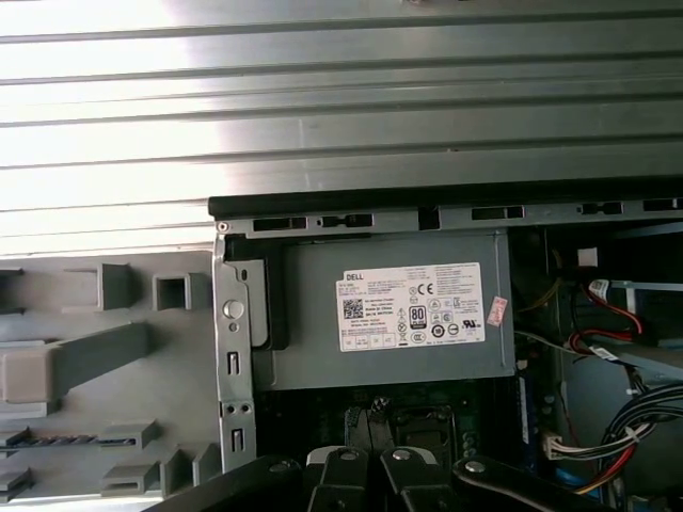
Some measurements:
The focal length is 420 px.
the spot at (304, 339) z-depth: 22.2 centimetres
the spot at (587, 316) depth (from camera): 34.6 centimetres
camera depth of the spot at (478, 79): 38.9 centimetres
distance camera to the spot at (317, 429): 36.0 centimetres
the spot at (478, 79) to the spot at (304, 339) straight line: 30.6 centimetres
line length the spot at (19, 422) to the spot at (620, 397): 53.4 centimetres
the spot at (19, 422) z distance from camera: 36.5 centimetres
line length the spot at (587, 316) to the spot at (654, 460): 16.8 centimetres
